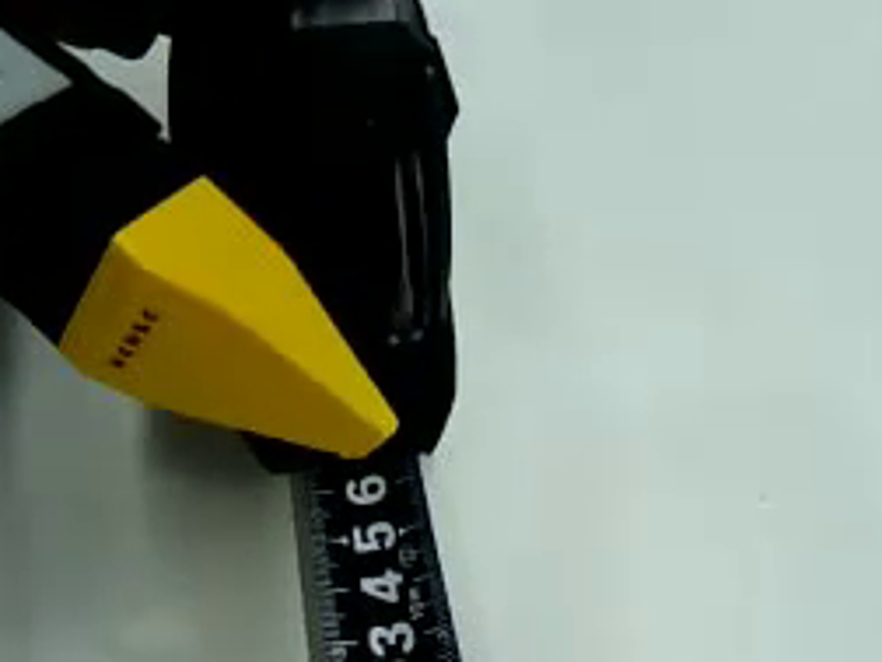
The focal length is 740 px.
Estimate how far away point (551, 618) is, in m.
0.136
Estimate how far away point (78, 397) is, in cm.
16.6
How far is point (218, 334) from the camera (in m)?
0.098
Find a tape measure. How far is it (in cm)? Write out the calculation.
Position in the image: (379, 611)
Edges: (313, 654), (453, 623)
Apparent span = √((453 − 313)² + (654 − 623)²) = 143 px
True span ≈ 2.4 cm
Depth = focal length × true span / apparent span = 740 × 2.4 / 143 = 12.4 cm
